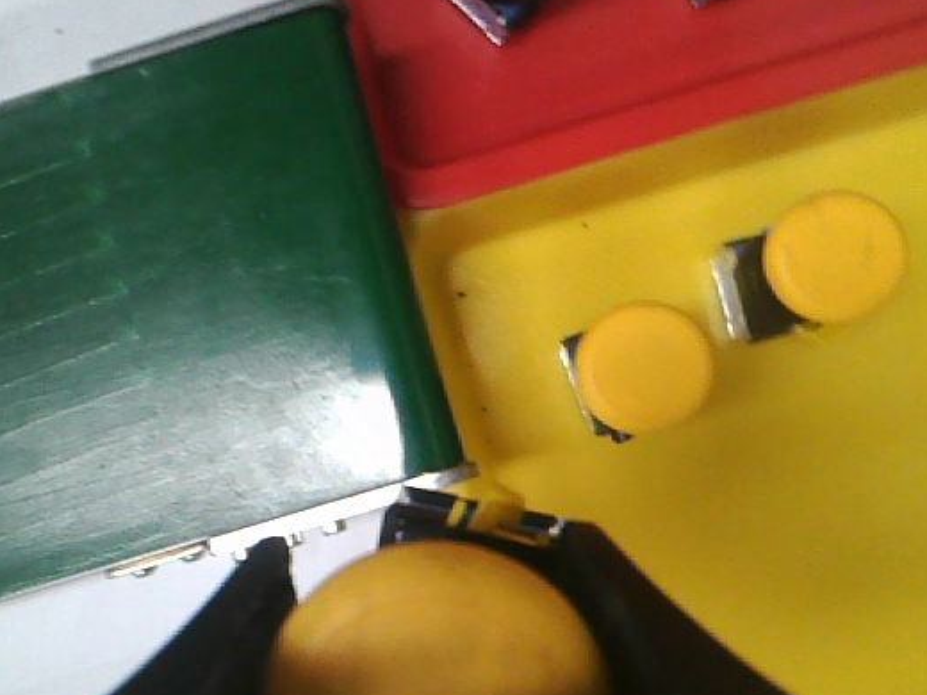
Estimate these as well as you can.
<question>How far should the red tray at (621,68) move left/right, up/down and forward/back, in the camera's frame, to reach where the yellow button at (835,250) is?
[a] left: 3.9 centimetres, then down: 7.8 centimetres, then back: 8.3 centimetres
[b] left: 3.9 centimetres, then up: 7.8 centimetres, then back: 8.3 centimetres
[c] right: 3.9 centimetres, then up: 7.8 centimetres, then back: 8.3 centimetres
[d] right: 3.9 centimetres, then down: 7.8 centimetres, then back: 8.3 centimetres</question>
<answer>[d] right: 3.9 centimetres, then down: 7.8 centimetres, then back: 8.3 centimetres</answer>
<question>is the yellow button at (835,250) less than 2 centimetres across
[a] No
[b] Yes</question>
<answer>[a] No</answer>
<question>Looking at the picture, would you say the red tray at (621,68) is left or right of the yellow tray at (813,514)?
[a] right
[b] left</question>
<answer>[b] left</answer>
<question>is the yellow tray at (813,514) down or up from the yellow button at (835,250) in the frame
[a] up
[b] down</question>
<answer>[b] down</answer>
